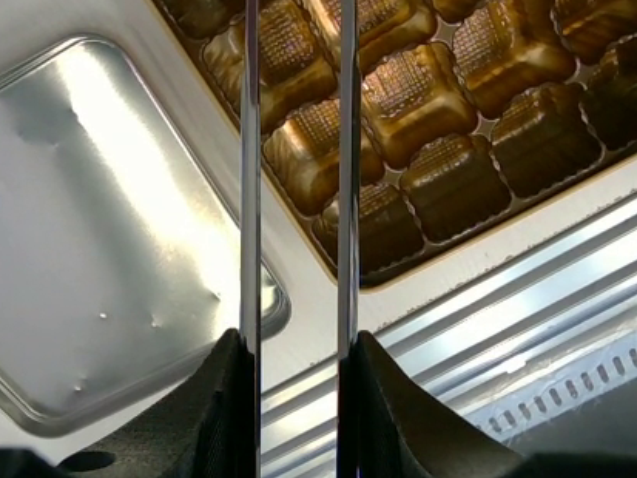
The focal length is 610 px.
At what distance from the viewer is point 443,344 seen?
36.9 cm

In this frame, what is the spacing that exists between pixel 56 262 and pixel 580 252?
0.960 ft

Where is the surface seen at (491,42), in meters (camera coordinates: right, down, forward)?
(0.071, -0.080, 0.252)

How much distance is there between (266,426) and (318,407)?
0.120 ft

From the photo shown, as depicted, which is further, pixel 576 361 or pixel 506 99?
pixel 576 361

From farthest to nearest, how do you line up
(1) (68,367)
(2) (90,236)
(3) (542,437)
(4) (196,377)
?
(3) (542,437), (1) (68,367), (2) (90,236), (4) (196,377)

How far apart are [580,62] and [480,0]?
4.8 cm

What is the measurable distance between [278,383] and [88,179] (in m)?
0.165

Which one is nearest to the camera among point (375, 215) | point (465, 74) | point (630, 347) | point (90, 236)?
point (465, 74)

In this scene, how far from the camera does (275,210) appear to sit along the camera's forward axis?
322 millimetres

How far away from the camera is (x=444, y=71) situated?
0.249 m

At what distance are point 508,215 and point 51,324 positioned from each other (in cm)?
25.3

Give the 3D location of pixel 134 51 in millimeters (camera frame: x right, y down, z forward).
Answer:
(-84, -85, 279)

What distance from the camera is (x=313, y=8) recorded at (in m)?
0.237

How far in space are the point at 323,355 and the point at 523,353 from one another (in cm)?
12.7

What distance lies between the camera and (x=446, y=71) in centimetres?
24.8

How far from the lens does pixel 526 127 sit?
270 mm

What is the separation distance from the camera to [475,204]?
0.904 ft

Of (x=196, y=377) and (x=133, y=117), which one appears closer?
(x=196, y=377)

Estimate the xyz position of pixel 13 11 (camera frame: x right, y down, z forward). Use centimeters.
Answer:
(-13.3, -9.9, 26.6)

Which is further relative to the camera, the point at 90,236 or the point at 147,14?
the point at 90,236

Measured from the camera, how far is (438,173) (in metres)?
0.274

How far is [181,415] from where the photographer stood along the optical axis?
91mm
